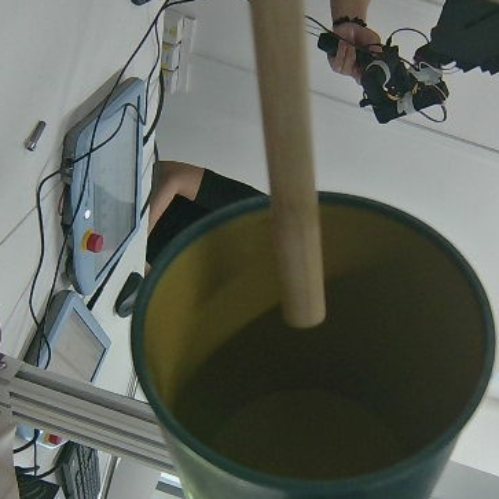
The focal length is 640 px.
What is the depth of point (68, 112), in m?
0.825
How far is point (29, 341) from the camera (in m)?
0.933
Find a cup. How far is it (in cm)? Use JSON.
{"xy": [312, 437], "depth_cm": 18.9}
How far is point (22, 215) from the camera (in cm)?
79.7
